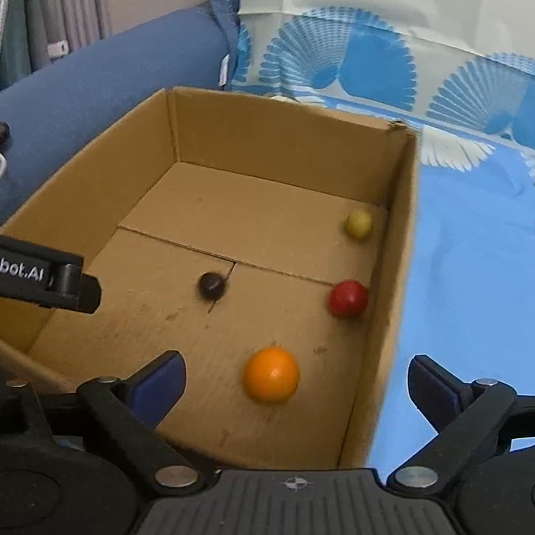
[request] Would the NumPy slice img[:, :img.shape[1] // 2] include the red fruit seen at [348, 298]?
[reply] no
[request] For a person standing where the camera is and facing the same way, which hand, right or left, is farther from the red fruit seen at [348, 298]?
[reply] left
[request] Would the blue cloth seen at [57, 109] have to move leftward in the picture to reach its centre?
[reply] no
